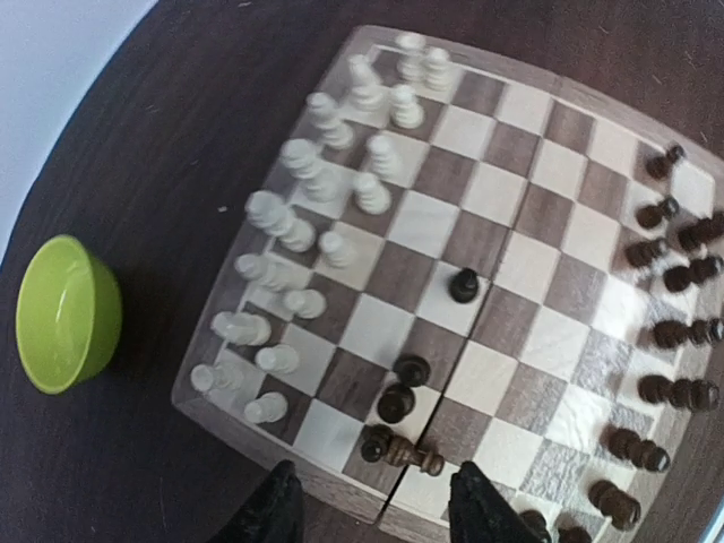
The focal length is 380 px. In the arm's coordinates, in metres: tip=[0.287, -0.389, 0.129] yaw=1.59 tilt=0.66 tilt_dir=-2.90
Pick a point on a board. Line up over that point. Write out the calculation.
Board: at (524, 186)
Spot straight below the gripper: (408, 426)
Gap right in the image ≈ 0.066 m
Gap up in the image ≈ 0.123 m
Image right, in the arm's axes = (cos(yaw), sin(yaw)) = (cos(1.59), sin(1.59)) = (-0.019, 1.000)
Image up, in the arm's axes = (-sin(yaw), cos(yaw)) = (-1.000, -0.019)
Move = gap right × image right + gap up × image up = 0.066 × (-0.019, 1.000) + 0.123 × (-1.000, -0.019) = (-0.124, 0.064) m
Target = tip + move = (0.287, -0.389) + (-0.124, 0.064) = (0.163, -0.325) m
Length of the move = √((-0.124)² + 0.064²) = 0.140 m
Lined up already (within 0.02 m)? 0.140 ≥ 0.02, so no
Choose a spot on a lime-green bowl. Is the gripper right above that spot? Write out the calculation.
Lime-green bowl: at (69, 317)
Spot straight below the gripper: (408, 426)
Gap right in the image ≈ -0.272 m
Gap up in the image ≈ 0.055 m
Image right, in the arm's axes = (cos(yaw), sin(yaw)) = (cos(1.59), sin(1.59)) = (-0.019, 1.000)
Image up, in the arm's axes = (-sin(yaw), cos(yaw)) = (-1.000, -0.019)
Move = gap right × image right + gap up × image up = -0.272 × (-0.019, 1.000) + 0.055 × (-1.000, -0.019) = (-0.050, -0.273) m
Target = tip + move = (0.287, -0.389) + (-0.050, -0.273) = (0.237, -0.662) m
Length of the move = √((-0.050)² + (-0.273)²) = 0.278 m
Lined up (within 0.02 m)? 0.278 ≥ 0.02, so no
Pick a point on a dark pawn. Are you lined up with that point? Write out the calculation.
Dark pawn: at (627, 446)
Spot straight below the gripper: (408, 426)
Gap right in the image ≈ 0.113 m
Gap up in the image ≈ -0.017 m
Image right, in the arm's axes = (cos(yaw), sin(yaw)) = (cos(1.59), sin(1.59)) = (-0.019, 1.000)
Image up, in the arm's axes = (-sin(yaw), cos(yaw)) = (-1.000, -0.019)
Move = gap right × image right + gap up × image up = 0.113 × (-0.019, 1.000) + (-0.017) × (-1.000, -0.019) = (0.015, 0.113) m
Target = tip + move = (0.287, -0.389) + (0.015, 0.113) = (0.302, -0.276) m
Length of the move = √(0.015² + 0.113²) = 0.114 m
Lined up (within 0.02 m)? 0.114 ≥ 0.02, so no
